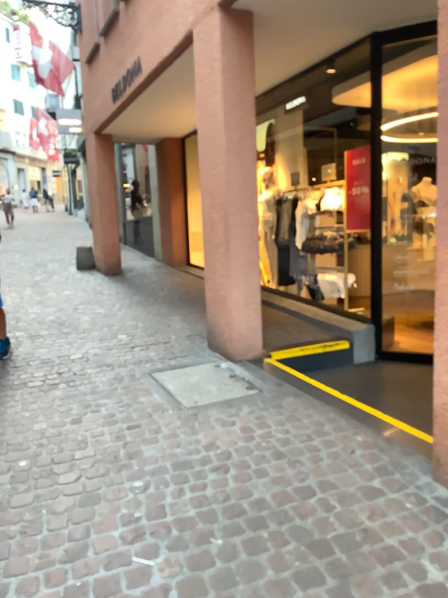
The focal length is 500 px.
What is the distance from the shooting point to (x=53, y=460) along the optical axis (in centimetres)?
248

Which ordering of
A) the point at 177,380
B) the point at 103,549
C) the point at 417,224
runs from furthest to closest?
the point at 417,224
the point at 177,380
the point at 103,549

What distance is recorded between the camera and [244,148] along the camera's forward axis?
12.3 feet

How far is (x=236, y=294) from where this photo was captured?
3889mm

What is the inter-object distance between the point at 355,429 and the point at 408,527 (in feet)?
2.62

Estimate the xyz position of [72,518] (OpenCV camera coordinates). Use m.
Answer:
(-0.61, 0.89, 2.03)

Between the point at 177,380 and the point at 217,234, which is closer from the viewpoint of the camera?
the point at 177,380

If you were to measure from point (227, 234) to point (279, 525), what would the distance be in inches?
91.7

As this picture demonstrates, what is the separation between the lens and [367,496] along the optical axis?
2097 mm

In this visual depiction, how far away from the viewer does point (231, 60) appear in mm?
3692

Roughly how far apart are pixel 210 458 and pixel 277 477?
1.20 ft

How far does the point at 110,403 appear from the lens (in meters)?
3.17

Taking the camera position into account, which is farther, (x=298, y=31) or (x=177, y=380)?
(x=298, y=31)

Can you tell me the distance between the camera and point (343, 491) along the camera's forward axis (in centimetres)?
214

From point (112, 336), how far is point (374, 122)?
302cm

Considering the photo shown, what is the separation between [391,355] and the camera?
458 centimetres

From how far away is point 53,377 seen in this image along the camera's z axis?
365 centimetres

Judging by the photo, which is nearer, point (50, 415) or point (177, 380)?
point (50, 415)

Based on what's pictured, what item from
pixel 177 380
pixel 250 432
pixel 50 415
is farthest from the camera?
pixel 177 380

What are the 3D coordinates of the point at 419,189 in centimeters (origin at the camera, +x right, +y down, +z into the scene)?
(166, -93, 423)

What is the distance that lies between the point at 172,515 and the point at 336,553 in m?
0.66

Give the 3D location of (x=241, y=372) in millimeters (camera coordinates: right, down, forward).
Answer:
(130, 548, 3723)

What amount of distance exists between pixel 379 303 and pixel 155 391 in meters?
2.23
